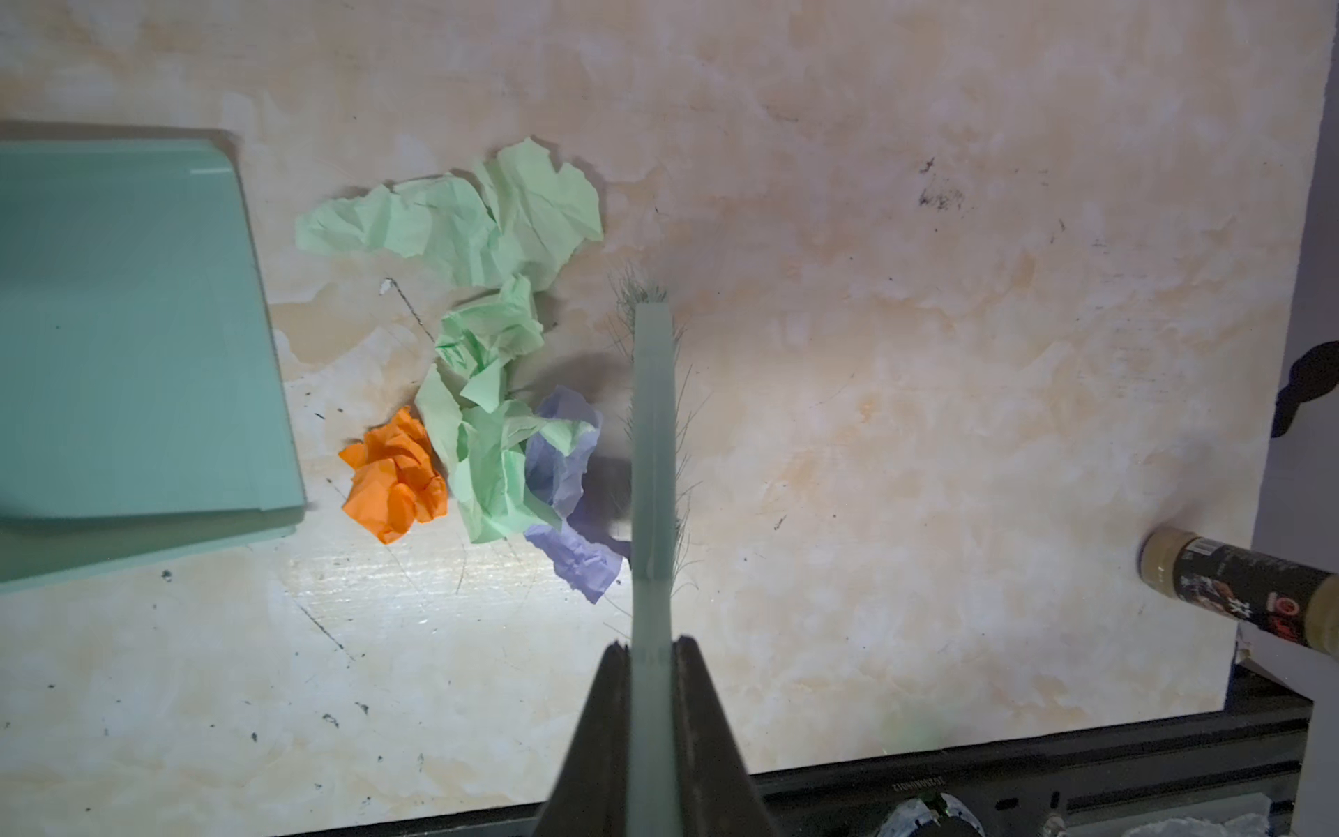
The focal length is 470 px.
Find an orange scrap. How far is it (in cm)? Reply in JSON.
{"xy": [397, 495], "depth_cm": 19.2}
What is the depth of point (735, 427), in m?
0.234
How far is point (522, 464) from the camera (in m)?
0.189
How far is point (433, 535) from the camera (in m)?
0.212
